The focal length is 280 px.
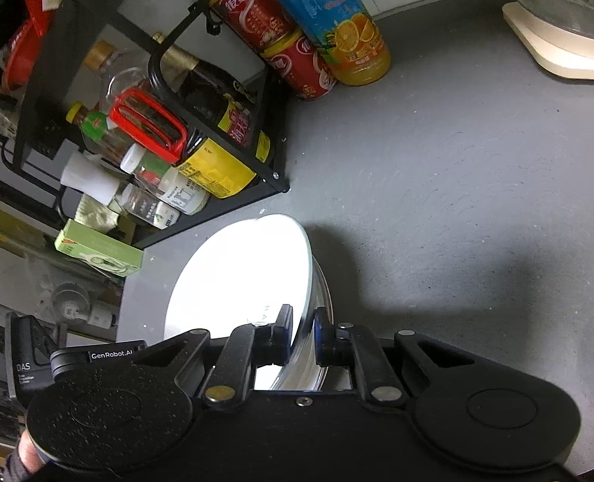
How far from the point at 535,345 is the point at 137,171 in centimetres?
43.2

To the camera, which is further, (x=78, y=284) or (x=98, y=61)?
(x=78, y=284)

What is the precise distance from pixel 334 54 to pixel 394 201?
0.602 feet

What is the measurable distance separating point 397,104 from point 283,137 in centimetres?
15.1

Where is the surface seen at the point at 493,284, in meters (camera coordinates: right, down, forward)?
(0.133, 0.030, 0.156)

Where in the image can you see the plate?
(243, 282)

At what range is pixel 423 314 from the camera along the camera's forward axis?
0.18 metres

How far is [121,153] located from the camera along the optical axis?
0.33 m

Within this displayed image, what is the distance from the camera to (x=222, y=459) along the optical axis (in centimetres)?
3.7

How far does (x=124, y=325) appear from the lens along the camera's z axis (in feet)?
1.44

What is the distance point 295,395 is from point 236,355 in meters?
0.02

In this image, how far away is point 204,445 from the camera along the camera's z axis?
4.0 cm

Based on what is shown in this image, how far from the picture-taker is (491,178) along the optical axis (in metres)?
0.18

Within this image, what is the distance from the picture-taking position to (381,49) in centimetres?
26.0

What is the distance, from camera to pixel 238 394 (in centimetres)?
5.5

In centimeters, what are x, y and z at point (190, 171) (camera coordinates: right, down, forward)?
(-11.3, -7.4, 27.8)

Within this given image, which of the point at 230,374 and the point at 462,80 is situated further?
the point at 462,80

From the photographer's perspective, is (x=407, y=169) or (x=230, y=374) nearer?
(x=230, y=374)

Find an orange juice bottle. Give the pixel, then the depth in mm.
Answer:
(350, 35), 236 mm
